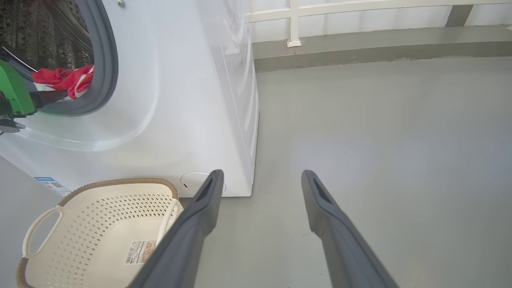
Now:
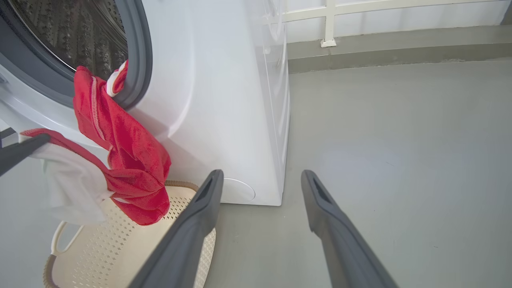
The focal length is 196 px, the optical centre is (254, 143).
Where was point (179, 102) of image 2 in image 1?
[146, 102]
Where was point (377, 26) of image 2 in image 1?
[338, 27]
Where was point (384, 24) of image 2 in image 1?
[344, 25]
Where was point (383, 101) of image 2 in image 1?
[343, 97]
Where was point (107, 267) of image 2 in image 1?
[81, 267]
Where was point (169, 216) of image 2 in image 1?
[143, 213]
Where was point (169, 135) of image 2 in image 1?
[136, 135]
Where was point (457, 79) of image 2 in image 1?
[407, 75]
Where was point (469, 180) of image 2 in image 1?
[412, 164]
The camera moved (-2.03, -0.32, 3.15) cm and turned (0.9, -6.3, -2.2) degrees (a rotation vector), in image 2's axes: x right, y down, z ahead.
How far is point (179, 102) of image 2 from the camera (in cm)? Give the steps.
In image 1: (146, 102)
Lens distortion: small
Corrected for the turn = (146, 102) rotated by (-0.9, 6.3, 2.2) degrees = (174, 104)
Disparity in x = 174 − 179 = -5 px, too small to triangulate
Estimated depth ≈ 27.8 cm
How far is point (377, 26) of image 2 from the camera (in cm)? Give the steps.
In image 1: (338, 27)
Lens distortion: small
Corrected for the turn = (338, 27) rotated by (-0.9, 6.3, 2.2) degrees = (369, 29)
Disparity in x = 369 − 377 = -8 px, too small to triangulate
Estimated depth ≈ 80.3 cm
